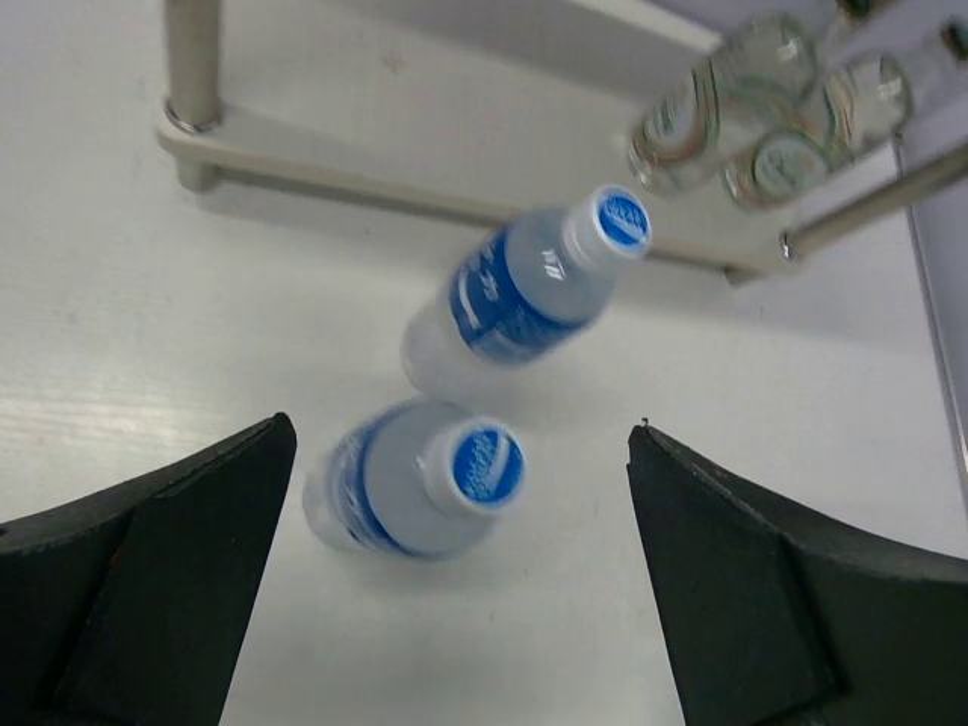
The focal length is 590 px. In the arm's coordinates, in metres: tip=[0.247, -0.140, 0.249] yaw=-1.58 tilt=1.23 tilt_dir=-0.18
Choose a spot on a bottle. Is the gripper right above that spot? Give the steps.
Bottle: at (418, 483)
Where the gripper would land: (375, 472)
Error right in the image ≈ 0.012 m
Error up in the image ≈ -0.004 m
Image right, in the arm's axes = (cos(yaw), sin(yaw)) = (cos(-1.58), sin(-1.58)) = (-0.009, -1.000)
Image up, in the arm's axes = (-sin(yaw), cos(yaw)) = (1.000, -0.009)
Move = error right * image right + error up * image up = 0.012 * (-0.009, -1.000) + (-0.004) * (1.000, -0.009) = (-0.004, -0.012) m
Goal = tip + move = (0.247, -0.140) + (-0.004, -0.012) = (0.243, -0.152) m
Length of the move = sqrt((-0.004)^2 + (-0.012)^2) = 0.013 m
Lined up (within 0.02 m)? 0.013 < 0.02, so yes
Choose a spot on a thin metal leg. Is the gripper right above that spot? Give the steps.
Thin metal leg: at (200, 44)
Where the gripper would land: (375, 472)
Error right in the image ≈ -0.086 m
Error up in the image ≈ 0.192 m
Image right, in the arm's axes = (cos(yaw), sin(yaw)) = (cos(-1.58), sin(-1.58)) = (-0.009, -1.000)
Image up, in the arm's axes = (-sin(yaw), cos(yaw)) = (1.000, -0.009)
Move = error right * image right + error up * image up = -0.086 * (-0.009, -1.000) + 0.192 * (1.000, -0.009) = (0.193, 0.084) m
Goal = tip + move = (0.247, -0.140) + (0.193, 0.084) = (0.440, -0.056) m
Length of the move = sqrt(0.193^2 + 0.084^2) = 0.210 m
Lined up (within 0.02 m)? 0.210 >= 0.02, so no
